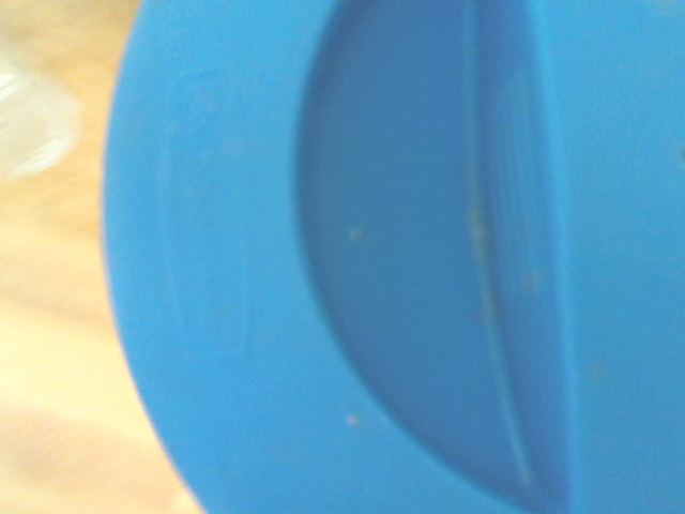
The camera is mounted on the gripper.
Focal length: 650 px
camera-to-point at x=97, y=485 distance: 15.9 in
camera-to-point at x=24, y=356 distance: 16.0 in
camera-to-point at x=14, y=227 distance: 16.4 in
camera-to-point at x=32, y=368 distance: 16.0 in
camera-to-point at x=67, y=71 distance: 17.0 in
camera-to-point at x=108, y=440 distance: 15.9 in
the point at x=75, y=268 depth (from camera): 16.4 in
